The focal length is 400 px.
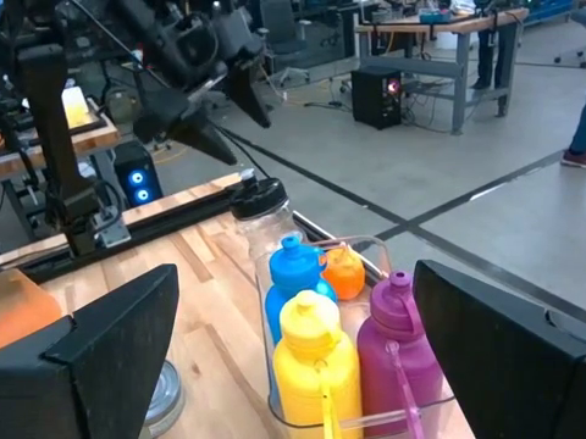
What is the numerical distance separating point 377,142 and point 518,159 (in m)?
1.07

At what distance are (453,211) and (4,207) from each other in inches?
97.80

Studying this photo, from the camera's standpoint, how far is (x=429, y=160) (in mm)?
3084

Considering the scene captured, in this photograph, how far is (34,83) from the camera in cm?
53.4

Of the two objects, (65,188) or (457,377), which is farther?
(65,188)

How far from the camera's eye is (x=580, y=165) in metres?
2.69

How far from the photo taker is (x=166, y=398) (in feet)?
1.42

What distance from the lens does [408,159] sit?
3131 millimetres

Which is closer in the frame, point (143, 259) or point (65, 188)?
point (65, 188)

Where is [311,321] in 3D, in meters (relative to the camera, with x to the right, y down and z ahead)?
(0.013, 0.074, 0.293)

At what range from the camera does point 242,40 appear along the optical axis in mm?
390

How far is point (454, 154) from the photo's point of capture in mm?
3113

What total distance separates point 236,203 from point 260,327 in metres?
0.21

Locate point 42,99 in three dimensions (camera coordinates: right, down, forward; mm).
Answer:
(-365, -175, 555)

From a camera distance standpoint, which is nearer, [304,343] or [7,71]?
[304,343]

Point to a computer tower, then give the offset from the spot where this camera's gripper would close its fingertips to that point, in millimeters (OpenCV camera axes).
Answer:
(377, 96), offset (723, -1075, 3379)

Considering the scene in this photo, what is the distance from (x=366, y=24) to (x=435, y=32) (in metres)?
0.79

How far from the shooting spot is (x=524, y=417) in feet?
0.23
